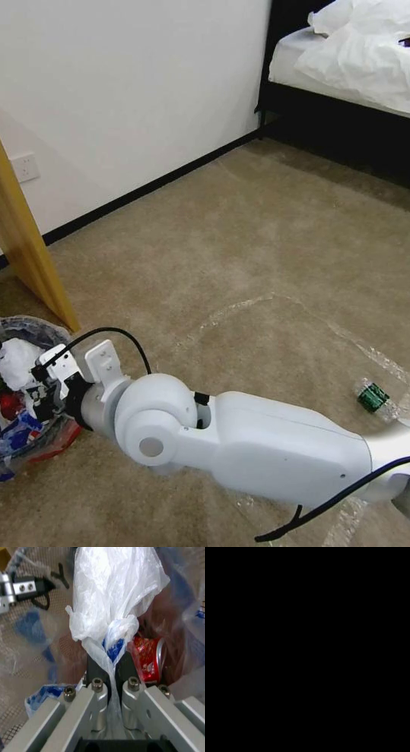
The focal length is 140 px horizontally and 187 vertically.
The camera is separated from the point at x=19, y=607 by 16.9 centimeters.
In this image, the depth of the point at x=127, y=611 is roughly 11.5 centimeters.
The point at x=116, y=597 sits 11.3 centimeters from the camera.
